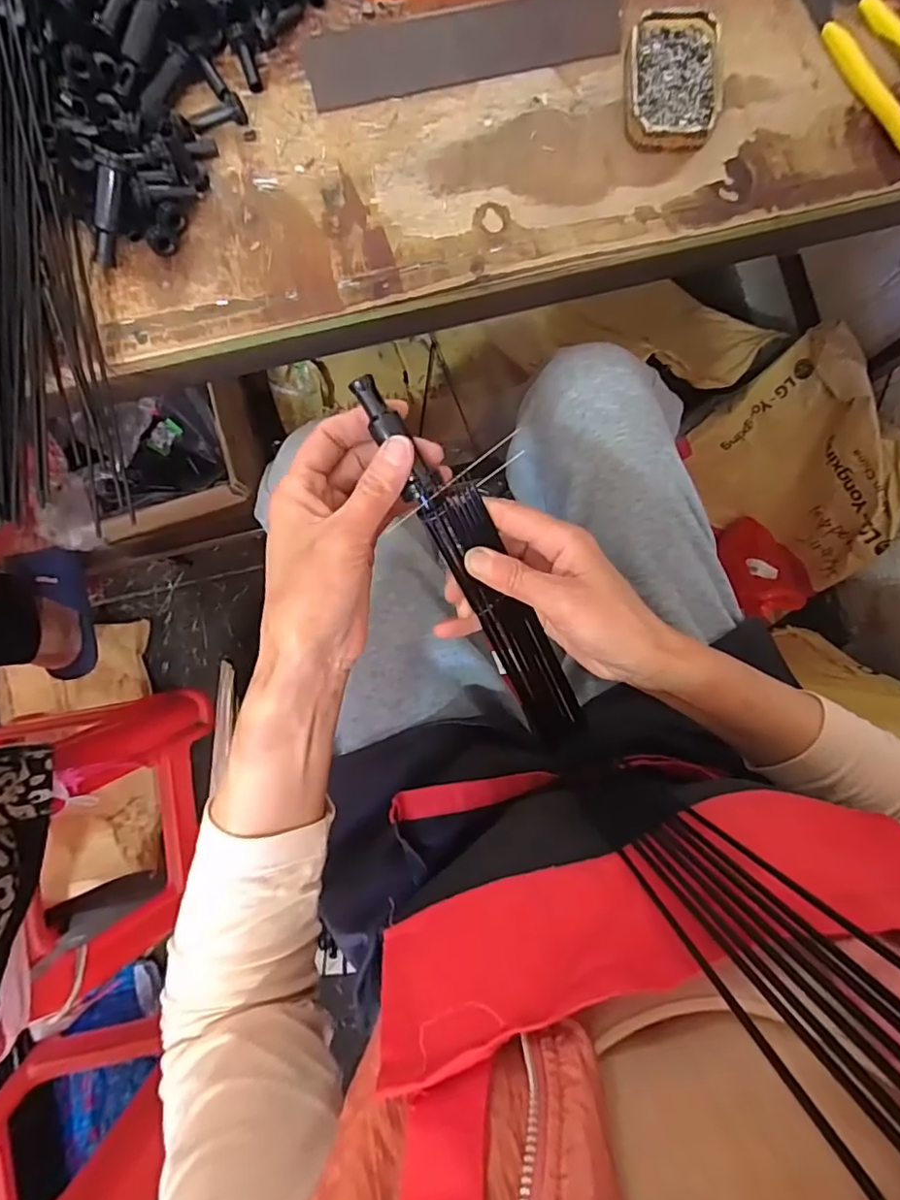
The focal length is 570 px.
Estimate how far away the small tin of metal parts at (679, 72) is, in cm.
39.3
